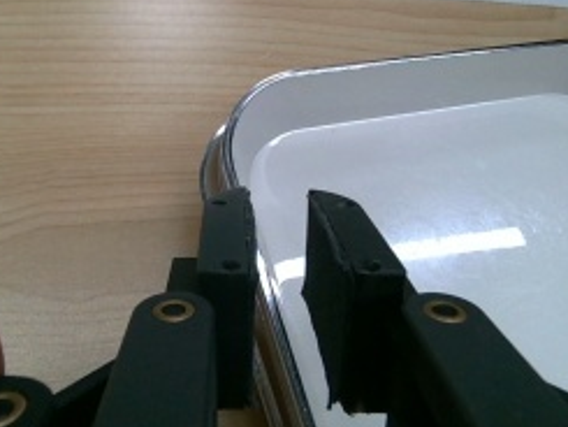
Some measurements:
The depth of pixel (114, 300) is 0.128 meters.
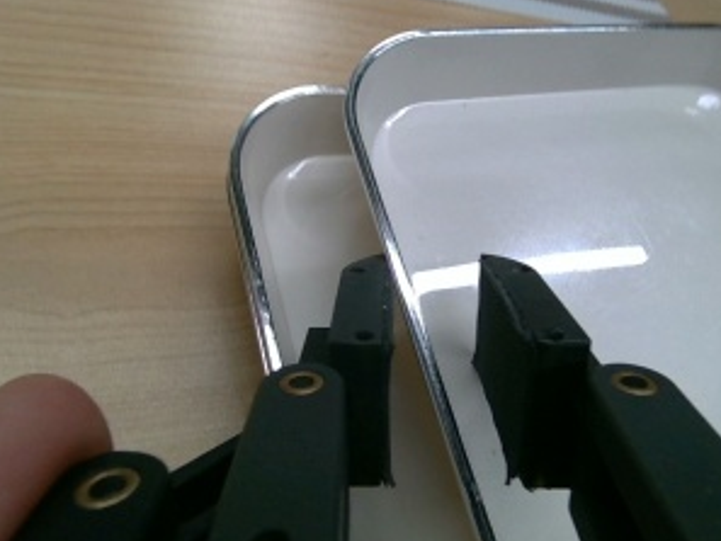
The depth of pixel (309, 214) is 0.137 meters.
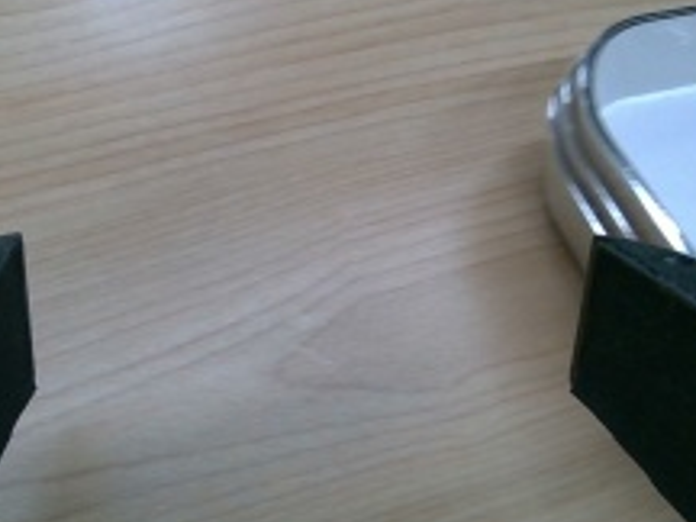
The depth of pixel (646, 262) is 0.092 meters.
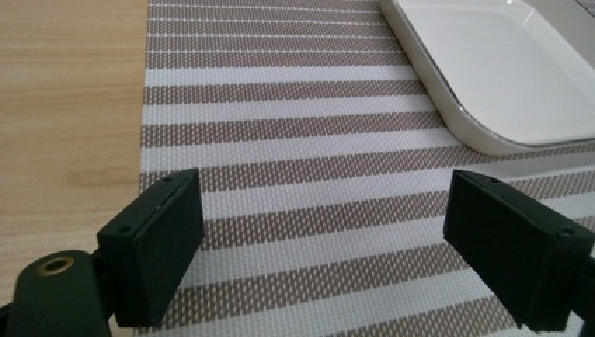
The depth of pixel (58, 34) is 0.146 meters.
